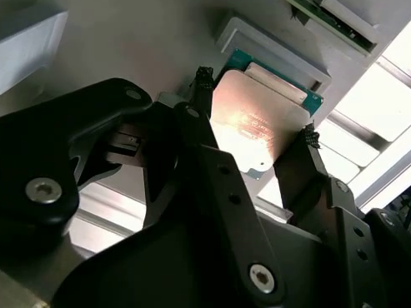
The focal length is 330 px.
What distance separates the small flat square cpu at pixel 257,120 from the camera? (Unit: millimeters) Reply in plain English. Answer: The small flat square cpu at pixel 257,120 sits 140 millimeters from the camera.
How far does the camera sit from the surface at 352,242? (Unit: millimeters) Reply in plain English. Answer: The distance from the camera to the surface at 352,242 is 85 millimeters.
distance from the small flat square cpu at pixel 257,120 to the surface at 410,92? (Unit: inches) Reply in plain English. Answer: The estimated distance from the surface at 410,92 to the small flat square cpu at pixel 257,120 is 4.0 inches.
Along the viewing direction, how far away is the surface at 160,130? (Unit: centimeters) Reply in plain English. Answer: From the lens, the surface at 160,130 is about 10.6 centimeters away.
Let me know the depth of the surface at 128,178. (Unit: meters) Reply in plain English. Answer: In this image, the depth of the surface at 128,178 is roughly 0.216 meters.
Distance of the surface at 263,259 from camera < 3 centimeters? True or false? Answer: False.
